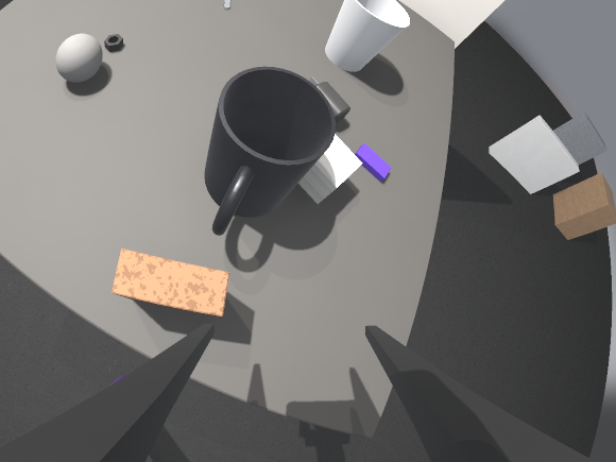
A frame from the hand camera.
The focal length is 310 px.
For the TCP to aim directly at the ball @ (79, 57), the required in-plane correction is 20 centimeters to the left and 20 centimeters up.
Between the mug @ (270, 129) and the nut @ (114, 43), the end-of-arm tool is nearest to the mug.
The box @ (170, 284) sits 8 centimeters from the gripper's fingertips.
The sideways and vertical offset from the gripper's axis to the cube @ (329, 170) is 3 centimeters to the right and 9 centimeters up.
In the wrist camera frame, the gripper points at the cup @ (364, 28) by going up.
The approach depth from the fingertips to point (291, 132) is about 13 centimeters.
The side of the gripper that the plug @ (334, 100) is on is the right.
